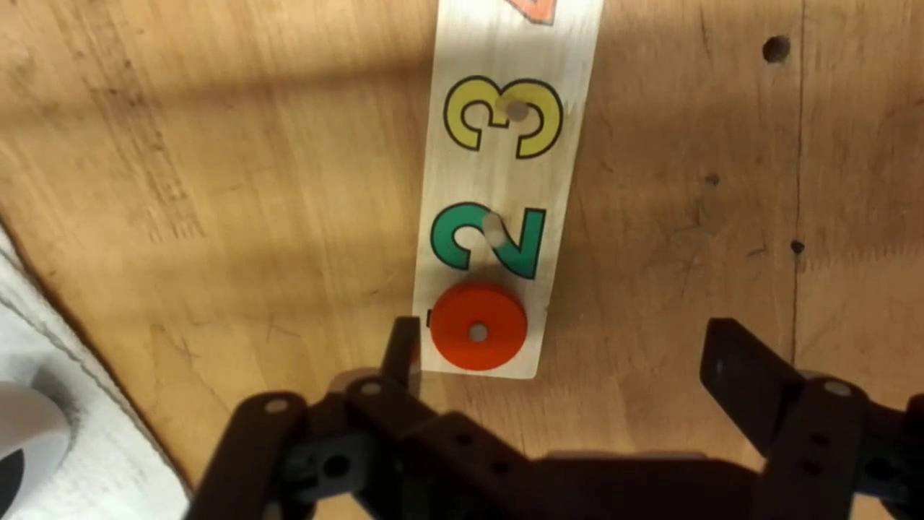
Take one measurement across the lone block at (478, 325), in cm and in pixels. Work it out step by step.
Real size ≈ 3.6 cm
Edges: (478, 279), (478, 370)
Size in pixels = 370 − 279 = 91 px
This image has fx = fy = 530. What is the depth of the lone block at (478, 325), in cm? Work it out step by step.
Distance from the camera = focal length × real size ÷ size in pixels = 530 × 3.6 ÷ 91 = 21.0 cm
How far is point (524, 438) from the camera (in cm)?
24.2
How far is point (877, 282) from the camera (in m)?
0.218
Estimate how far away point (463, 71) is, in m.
0.188
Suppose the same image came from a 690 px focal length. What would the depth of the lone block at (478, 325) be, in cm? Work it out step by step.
Distance from the camera = focal length × real size ÷ size in pixels = 690 × 3.6 ÷ 91 = 27.3 cm
